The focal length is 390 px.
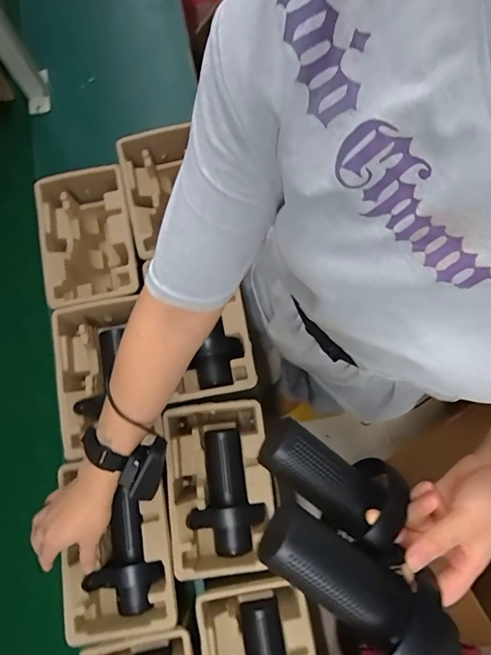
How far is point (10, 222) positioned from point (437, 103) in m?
1.515

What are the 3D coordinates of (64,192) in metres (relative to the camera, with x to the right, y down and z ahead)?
(-0.296, -0.221, 0.641)

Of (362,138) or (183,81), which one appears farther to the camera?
(183,81)

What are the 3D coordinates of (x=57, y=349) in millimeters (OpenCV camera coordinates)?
(-286, 33, 599)

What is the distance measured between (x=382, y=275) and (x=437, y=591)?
10.61 inches

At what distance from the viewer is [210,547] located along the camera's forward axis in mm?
583

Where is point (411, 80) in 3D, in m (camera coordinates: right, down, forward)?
(0.079, -0.118, 0.189)

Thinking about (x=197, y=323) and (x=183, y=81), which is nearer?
(x=197, y=323)

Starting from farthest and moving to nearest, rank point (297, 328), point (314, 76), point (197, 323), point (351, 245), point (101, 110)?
1. point (101, 110)
2. point (297, 328)
3. point (197, 323)
4. point (351, 245)
5. point (314, 76)

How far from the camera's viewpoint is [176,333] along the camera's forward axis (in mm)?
366

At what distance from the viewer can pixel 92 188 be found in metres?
0.685

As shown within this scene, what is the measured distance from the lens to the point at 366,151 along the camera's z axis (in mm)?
213

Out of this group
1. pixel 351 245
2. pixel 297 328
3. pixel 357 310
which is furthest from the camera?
pixel 297 328

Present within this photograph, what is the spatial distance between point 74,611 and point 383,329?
0.547 meters

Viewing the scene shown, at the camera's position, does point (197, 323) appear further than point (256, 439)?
No

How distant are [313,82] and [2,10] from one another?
3.158 feet

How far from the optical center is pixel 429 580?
33.4 cm

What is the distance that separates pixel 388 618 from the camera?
12.28 inches

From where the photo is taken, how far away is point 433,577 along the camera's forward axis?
0.335m

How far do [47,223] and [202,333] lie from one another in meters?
0.430

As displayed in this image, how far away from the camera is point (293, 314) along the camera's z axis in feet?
1.701

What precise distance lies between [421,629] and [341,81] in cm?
38.7

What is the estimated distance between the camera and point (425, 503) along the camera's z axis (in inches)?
13.41
